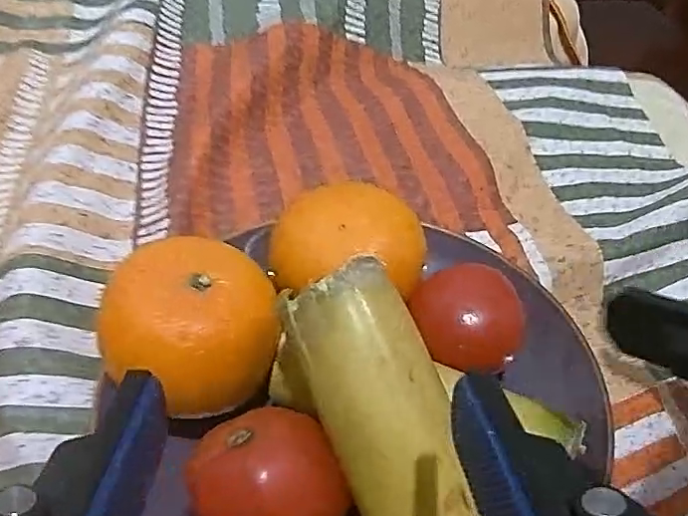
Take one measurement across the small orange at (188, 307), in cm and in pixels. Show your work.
True size ~ 6.2 cm
Edge pixels: (188, 236), (188, 415)
Size in the image = 415 - 236 = 179 px
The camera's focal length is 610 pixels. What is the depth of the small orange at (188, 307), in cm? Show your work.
Depth = focal length * true size / size in the image = 610 * 6.2 / 179 = 21.1 cm
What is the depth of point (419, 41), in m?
0.438
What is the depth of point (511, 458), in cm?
8.8
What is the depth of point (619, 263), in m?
0.282
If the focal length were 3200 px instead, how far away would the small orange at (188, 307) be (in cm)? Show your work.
Depth = focal length * true size / size in the image = 3200 * 6.2 / 179 = 110.8 cm
